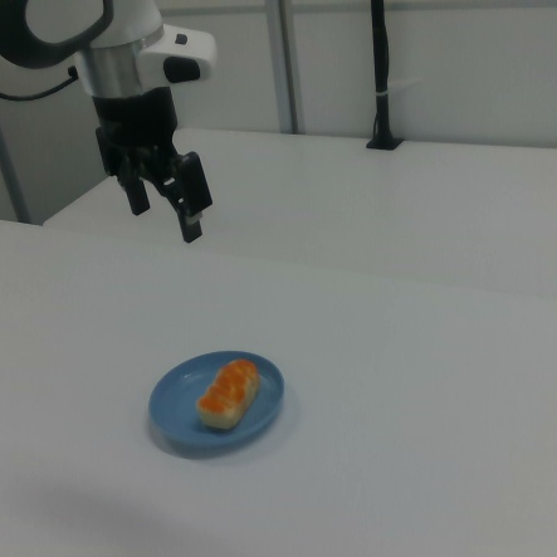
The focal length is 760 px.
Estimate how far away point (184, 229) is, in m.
0.796
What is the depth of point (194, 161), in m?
0.742
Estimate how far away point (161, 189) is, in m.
0.770
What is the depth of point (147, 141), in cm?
73.7
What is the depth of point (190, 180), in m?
0.745
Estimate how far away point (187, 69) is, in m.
0.695
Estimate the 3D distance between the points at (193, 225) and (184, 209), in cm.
2.4
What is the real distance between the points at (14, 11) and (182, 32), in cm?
18.4
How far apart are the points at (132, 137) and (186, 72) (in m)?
0.084
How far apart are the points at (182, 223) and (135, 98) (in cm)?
13.4
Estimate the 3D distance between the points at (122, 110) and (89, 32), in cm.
9.9
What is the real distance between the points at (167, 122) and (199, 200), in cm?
8.1
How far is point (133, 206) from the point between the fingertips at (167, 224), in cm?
4.7
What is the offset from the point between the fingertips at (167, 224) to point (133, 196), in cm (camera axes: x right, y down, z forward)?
-3.9, -3.2, 0.8
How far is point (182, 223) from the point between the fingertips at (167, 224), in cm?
5.5
